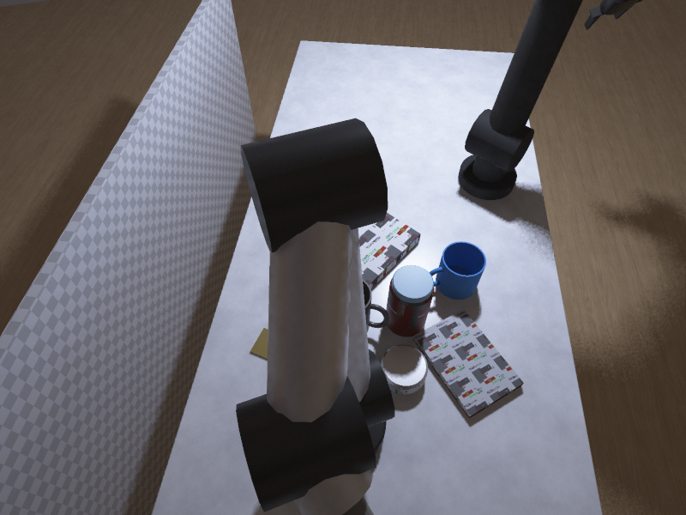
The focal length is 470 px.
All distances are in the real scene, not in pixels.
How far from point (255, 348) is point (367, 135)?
582 mm

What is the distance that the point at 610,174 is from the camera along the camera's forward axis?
2.064m

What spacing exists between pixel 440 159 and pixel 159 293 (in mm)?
789

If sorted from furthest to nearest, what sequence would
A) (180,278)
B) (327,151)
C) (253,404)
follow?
1. (180,278)
2. (253,404)
3. (327,151)

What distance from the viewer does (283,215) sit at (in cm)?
41.1

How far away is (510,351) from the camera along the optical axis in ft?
2.949

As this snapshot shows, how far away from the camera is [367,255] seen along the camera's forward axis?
1003 mm

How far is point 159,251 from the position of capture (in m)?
1.159

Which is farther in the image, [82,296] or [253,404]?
[82,296]

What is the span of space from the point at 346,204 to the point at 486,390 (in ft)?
1.837

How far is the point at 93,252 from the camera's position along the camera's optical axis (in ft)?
2.915

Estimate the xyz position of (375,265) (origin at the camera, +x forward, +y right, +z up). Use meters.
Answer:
(0.987, 0.067, -0.017)

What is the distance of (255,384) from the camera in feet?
2.826

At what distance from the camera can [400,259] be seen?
102.5 centimetres

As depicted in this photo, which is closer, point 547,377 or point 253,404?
point 253,404

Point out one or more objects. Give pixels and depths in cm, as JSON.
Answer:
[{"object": "mug", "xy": [460, 263], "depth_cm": 100.3}, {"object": "jar", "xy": [409, 299], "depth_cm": 80.8}, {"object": "book", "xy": [467, 362], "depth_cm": 86.9}, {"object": "can", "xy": [404, 368], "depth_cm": 84.2}]

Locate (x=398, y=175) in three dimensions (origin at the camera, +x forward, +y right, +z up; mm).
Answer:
(1181, 139, 205)

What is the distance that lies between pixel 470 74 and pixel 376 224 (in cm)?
69.5
